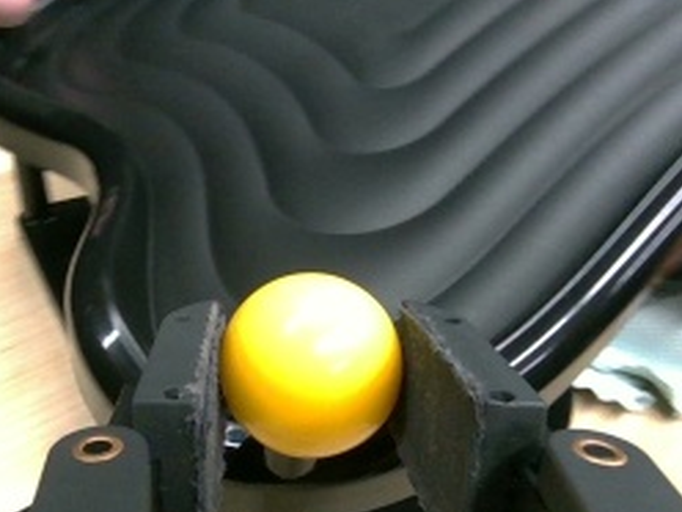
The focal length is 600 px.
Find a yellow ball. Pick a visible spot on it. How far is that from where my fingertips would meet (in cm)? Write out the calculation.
Where the fingertips would meet: at (309, 351), depth ≈ 11.4 cm
Yellow ball: at (309, 342), depth ≈ 9.2 cm
Ahead = object depth − fingertip depth = 9.2 − 11.4 = -2.2 cm
Right of the fingertips ≈ -0.2 cm
Down from the fingertips ≈ -0.3 cm
Straight-line distance = √(ahead² + right² + down²) = √((-2.2)² + (-0.2)² + (-0.3)²) = 2.2 cm
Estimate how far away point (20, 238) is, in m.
0.340
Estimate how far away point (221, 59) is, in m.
0.217
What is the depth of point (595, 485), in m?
0.063
